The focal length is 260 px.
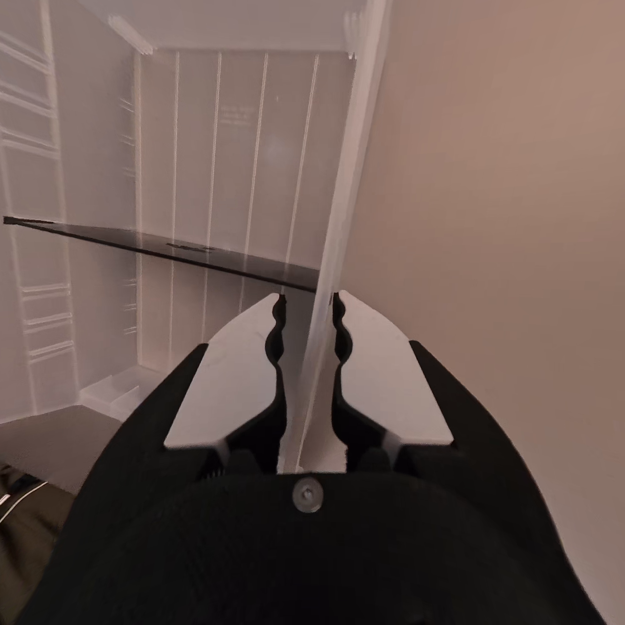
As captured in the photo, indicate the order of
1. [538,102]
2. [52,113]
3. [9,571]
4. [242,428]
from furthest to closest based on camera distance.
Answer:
[9,571]
[52,113]
[538,102]
[242,428]

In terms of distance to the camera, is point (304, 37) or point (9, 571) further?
point (9, 571)

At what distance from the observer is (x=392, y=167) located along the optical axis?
166 millimetres

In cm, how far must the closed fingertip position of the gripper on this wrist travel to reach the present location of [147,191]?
18.0

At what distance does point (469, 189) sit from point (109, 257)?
0.269 metres

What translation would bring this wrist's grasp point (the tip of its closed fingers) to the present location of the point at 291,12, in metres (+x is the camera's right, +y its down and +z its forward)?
(-0.011, -0.166, 0.007)

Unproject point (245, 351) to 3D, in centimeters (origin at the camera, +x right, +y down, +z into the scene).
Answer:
(-2.3, 1.3, 9.1)

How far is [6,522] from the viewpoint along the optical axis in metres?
0.343

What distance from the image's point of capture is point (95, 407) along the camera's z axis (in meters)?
0.221

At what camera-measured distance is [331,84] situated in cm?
16.4

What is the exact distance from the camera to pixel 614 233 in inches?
5.64

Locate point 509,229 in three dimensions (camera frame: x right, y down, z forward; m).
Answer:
(0.117, -0.049, 0.156)

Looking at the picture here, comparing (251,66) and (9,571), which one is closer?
(251,66)

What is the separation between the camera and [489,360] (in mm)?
175

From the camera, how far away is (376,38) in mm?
91

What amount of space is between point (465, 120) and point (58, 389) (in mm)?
341

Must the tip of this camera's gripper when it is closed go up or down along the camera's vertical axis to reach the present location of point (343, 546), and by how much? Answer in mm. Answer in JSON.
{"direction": "down", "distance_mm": 46}

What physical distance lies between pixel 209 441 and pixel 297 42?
22.3cm

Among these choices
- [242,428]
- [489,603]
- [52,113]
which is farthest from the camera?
[52,113]

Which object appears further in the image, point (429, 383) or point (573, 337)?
point (573, 337)

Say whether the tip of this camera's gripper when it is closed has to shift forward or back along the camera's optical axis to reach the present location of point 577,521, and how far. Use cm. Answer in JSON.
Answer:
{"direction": "forward", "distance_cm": 3.6}

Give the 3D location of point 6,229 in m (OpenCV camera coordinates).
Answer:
(-0.186, -0.051, 0.159)

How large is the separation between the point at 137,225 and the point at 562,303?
31.6 cm

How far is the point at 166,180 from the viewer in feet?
0.692

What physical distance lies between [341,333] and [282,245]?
0.116 metres

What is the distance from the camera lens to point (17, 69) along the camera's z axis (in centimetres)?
14.4

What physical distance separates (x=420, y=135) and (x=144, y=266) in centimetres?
23.9
